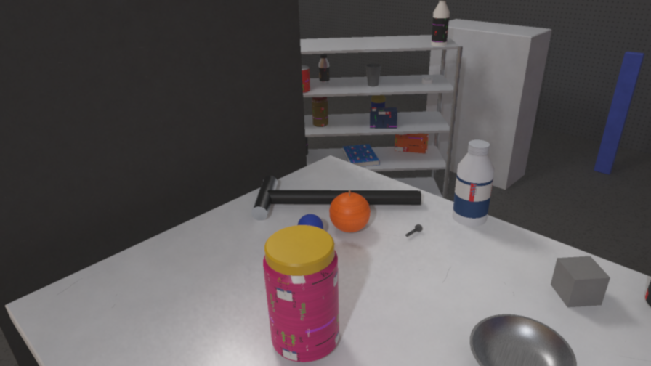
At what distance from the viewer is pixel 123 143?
757 millimetres

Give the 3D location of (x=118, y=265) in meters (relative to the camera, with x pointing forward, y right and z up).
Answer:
(0.685, -0.299, -0.119)

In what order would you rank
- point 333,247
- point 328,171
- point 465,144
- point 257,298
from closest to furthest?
point 333,247
point 257,298
point 328,171
point 465,144

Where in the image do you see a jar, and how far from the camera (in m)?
[302, 292], 0.469 m

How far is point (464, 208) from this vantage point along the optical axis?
738 millimetres

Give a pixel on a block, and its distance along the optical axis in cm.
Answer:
(580, 281), 56.6 cm

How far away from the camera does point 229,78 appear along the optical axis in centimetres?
86.2

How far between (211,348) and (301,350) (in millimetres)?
111

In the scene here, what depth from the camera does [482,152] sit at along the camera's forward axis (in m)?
0.701

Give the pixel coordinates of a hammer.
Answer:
(324, 197)

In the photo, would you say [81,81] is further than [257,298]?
Yes

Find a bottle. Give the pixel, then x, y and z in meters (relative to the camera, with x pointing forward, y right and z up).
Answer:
(474,185), at (0.714, 0.223, -0.004)

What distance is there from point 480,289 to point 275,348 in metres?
0.276

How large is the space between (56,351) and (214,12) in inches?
21.90

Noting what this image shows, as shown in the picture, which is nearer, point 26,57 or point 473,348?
point 473,348

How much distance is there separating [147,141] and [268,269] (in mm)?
416

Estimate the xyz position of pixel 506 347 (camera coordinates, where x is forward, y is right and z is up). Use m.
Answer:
(0.527, 0.200, -0.182)

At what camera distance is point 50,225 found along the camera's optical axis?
28.12 inches

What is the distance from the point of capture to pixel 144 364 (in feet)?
1.724

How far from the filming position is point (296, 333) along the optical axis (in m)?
0.495

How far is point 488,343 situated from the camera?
0.528 meters
